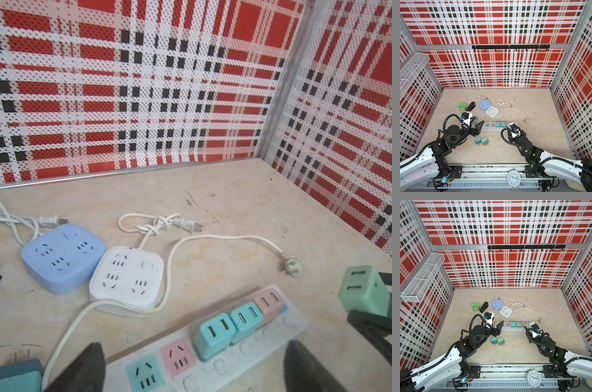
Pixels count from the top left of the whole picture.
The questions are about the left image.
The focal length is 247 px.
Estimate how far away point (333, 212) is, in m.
0.747
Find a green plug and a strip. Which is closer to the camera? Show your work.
Green plug: at (363, 291), depth ≈ 21.0 cm
Strip: at (252, 347), depth ≈ 32.1 cm
Comparison: 21.0 < 32.1
Closer to the camera: green plug
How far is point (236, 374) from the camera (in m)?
0.295
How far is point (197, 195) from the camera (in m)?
0.615
